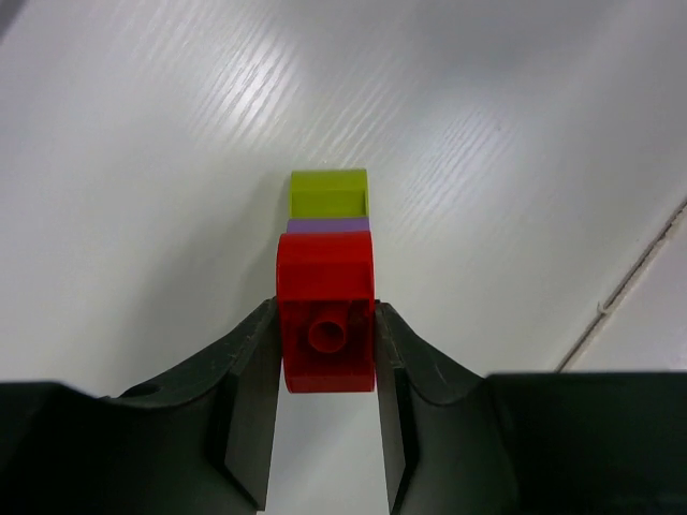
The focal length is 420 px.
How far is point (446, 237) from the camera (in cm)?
21.1
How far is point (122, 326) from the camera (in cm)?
18.6
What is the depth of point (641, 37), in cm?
21.1
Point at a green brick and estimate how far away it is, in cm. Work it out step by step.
Location: (323, 193)
Edge pixels: (290, 193), (367, 193)
Span in the image = 367 - 290 = 77 px
Physical span ≈ 3.0 cm
Distance from the camera = focal length * physical span / span in the image = 420 * 3.0 / 77 = 16.4 cm
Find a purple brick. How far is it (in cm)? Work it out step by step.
Location: (296, 224)
Edge pixels: (288, 226), (368, 224)
Span in the image = sqrt((368 - 288)^2 + (226 - 224)^2) = 80 px
Physical span ≈ 2.9 cm
Distance from the camera = focal length * physical span / span in the image = 420 * 2.9 / 80 = 15.2 cm
